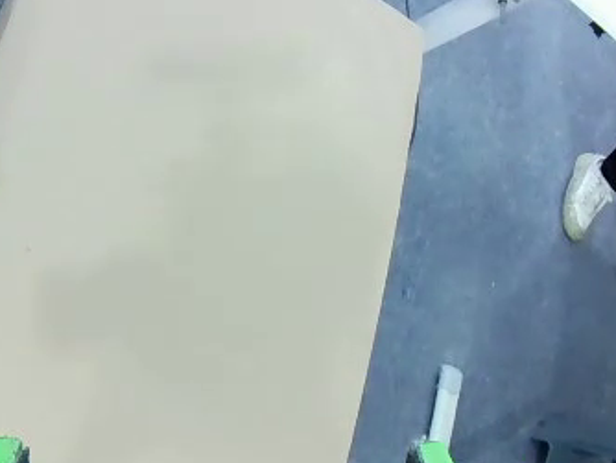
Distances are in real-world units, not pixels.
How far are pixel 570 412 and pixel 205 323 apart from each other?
171.0 cm

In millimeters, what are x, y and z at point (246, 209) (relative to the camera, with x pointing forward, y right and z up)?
(329, -30, 11)

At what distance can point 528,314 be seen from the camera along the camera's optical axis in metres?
1.686

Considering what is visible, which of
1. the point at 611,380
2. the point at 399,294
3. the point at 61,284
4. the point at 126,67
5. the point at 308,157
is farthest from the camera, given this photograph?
the point at 611,380

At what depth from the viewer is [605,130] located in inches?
78.51

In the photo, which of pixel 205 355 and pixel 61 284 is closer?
pixel 61 284

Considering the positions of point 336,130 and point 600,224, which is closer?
point 336,130

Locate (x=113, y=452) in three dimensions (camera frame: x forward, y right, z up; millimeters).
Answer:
(278, -86, -99)

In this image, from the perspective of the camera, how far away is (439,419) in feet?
4.799

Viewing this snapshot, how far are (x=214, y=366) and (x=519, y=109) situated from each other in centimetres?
164.0

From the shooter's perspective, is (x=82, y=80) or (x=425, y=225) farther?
(x=425, y=225)

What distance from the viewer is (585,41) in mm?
2015

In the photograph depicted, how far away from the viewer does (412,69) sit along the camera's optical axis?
1.321 ft

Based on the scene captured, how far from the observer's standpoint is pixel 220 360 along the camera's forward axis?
31.1cm

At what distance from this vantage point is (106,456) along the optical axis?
0.276m

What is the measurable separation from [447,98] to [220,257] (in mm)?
1407

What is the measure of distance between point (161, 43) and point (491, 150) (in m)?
1.479

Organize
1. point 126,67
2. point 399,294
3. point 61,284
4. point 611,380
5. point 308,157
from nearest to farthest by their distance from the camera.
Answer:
point 61,284
point 126,67
point 308,157
point 399,294
point 611,380

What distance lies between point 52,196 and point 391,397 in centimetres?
124.2

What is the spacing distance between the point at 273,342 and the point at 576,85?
6.225ft

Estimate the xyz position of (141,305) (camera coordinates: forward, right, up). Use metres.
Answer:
(0.294, -0.075, -0.033)

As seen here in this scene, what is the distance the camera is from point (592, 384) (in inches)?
71.46

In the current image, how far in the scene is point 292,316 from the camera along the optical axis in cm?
33.5
